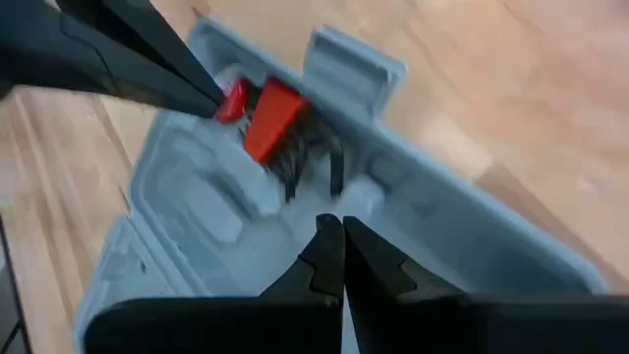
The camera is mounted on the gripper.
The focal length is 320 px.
How far away from the viewer does the surface at (518, 141) sit in millimetres?
The photo places the surface at (518, 141) at a depth of 111 millimetres.

Let me know the depth of the surface at (572, 255). Give it in millimetres.
From where the picture was taken, the surface at (572, 255) is about 101 millimetres away.

Let me know the depth of the surface at (465, 124). Give it in millimetres.
Looking through the camera, the surface at (465, 124) is about 121 millimetres away.

depth from camera for the surface at (547, 279)
Give it in millimetres.
The surface at (547, 279) sits 102 millimetres from the camera.

Quick check: how far is the surface at (572, 255) from the surface at (220, 208) in millimetres?
Going straight from the surface at (572, 255) to the surface at (220, 208) covers 153 millimetres.

Next: the surface at (589, 55) or the surface at (220, 208), which is closer to the camera?
Between the surface at (589, 55) and the surface at (220, 208), the one that comes first in depth is the surface at (589, 55).

